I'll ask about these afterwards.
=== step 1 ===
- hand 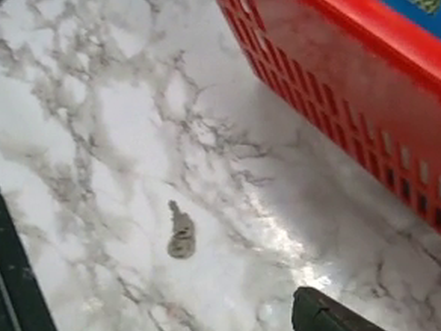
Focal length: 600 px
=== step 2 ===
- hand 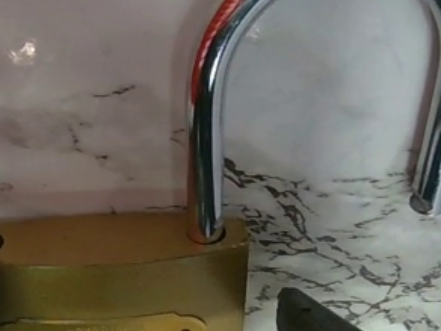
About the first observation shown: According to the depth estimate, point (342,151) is 49 cm from the camera.
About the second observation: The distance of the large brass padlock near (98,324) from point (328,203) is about 6 cm.
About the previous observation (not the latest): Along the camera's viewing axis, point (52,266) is 50 cm out.
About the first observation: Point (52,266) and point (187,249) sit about 12 cm from each other.
